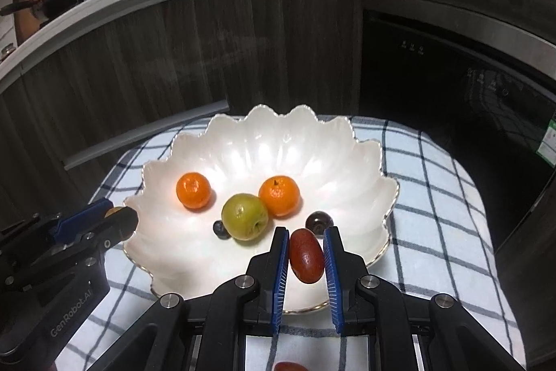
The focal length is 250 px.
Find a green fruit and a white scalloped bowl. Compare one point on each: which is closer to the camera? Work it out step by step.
Green fruit: at (244, 216), depth ≈ 23.0 cm
White scalloped bowl: at (262, 115), depth ≈ 34.6 cm
Depths: 23.0 < 34.6
Closer: green fruit
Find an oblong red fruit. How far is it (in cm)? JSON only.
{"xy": [306, 257], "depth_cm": 11.2}
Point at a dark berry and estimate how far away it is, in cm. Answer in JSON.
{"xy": [220, 230], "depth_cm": 25.0}
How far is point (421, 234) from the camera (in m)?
0.249
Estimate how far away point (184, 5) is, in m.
0.445
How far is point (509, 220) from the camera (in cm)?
35.9
